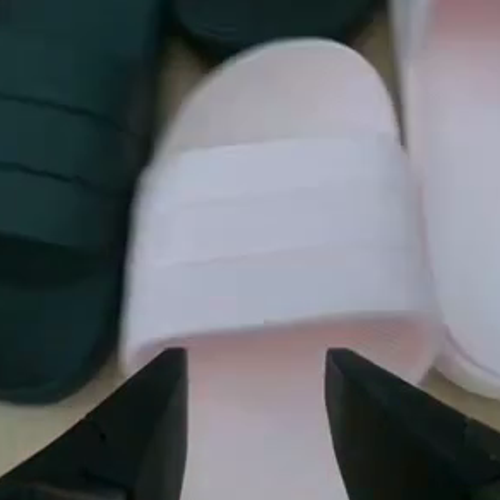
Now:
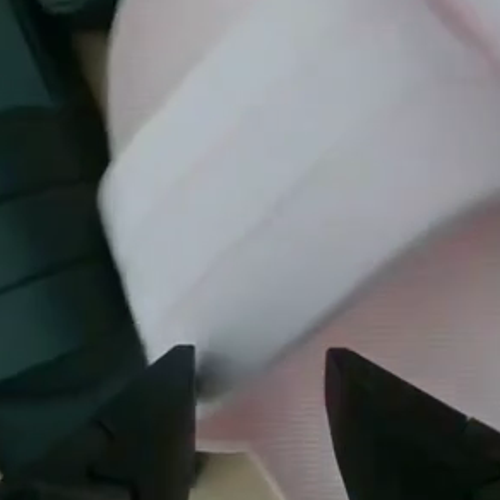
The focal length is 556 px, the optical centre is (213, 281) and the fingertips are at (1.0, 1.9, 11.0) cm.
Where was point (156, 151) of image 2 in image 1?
[204, 176]
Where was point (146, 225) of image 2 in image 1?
[175, 214]
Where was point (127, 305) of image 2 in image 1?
[126, 247]
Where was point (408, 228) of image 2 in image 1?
[329, 304]
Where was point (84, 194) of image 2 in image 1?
[123, 147]
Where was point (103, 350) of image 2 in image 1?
[81, 261]
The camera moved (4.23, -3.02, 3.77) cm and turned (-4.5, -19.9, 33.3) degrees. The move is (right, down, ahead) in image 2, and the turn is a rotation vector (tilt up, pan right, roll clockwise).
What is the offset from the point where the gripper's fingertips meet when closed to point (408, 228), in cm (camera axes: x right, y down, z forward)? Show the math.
Same point in image 1: (329, 304)
Lens distortion: small
With the camera's turn undone = (329, 304) rotated by (4.5, 19.9, -33.3) degrees = (524, 124)
Parallax in x = 524 - 408 = 116 px
Pixels from centre = 524 - 213 = 311 px
Depth = (focal length × move right - pixels from centre × move ahead) / parallax = (556 × 4.23 - 311 × 3.77) / 116 = (2351.88 - 1172.47) / 116 = 1179.41 / 116 = 10.2 cm
Right of the camera = (x - centre x) × depth / focal length = (408 - 213) × 10.2 / 556 = 3.6 cm
Down from the camera = (y - centre y) × depth / focal length = (228 - 281) × 10.2 / 556 = -1.0 cm
Offset = (right, down, depth) - fingertips = (3.6, -1.0, 10.2) - (1.0, 1.9, 11.0) = (2.6, -2.9, -0.8) cm
Between the fingers? no
